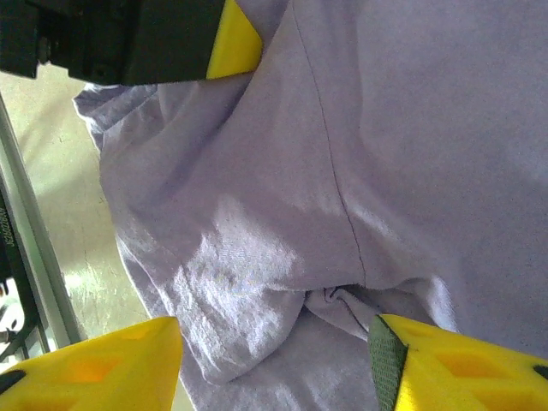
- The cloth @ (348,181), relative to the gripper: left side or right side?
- right
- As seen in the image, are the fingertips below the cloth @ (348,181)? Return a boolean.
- true
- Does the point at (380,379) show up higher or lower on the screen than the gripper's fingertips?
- lower
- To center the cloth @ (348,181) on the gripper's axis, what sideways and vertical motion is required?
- right 3.1 cm; up 2.0 cm
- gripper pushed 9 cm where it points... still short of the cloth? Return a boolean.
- false
